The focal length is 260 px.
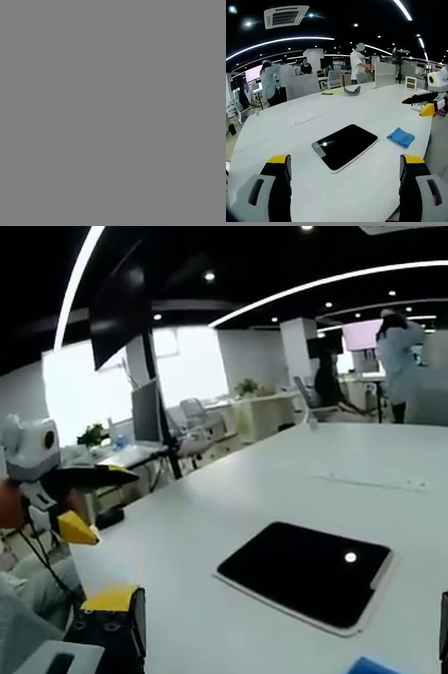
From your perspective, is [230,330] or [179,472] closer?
[179,472]

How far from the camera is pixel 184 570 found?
0.400 m

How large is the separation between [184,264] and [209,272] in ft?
1.663

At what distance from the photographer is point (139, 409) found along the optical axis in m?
1.078

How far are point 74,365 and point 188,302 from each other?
2.375m

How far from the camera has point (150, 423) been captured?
38.39 inches

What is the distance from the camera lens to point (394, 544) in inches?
12.07

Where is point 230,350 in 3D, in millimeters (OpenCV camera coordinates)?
(65, -2371, 5891)

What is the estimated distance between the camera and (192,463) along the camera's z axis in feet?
11.484

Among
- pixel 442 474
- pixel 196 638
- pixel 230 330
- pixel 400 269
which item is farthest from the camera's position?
pixel 230 330

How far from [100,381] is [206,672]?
4.831m

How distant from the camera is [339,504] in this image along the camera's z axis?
0.470m

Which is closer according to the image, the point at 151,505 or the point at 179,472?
the point at 151,505

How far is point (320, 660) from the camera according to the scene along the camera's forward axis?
18.3cm

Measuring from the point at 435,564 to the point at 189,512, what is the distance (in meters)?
0.523

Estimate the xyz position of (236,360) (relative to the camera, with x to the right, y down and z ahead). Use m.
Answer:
(0.226, -2.152, 5.985)

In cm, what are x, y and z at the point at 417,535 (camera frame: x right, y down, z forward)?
(29.6, 13.1, 30.2)

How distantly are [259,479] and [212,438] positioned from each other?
3.738 m

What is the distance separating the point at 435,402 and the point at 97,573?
1352 mm

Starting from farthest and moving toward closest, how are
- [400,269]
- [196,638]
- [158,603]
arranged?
1. [400,269]
2. [158,603]
3. [196,638]

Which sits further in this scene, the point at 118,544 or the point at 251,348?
the point at 251,348

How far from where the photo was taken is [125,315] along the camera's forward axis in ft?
2.670

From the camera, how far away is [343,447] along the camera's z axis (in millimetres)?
797
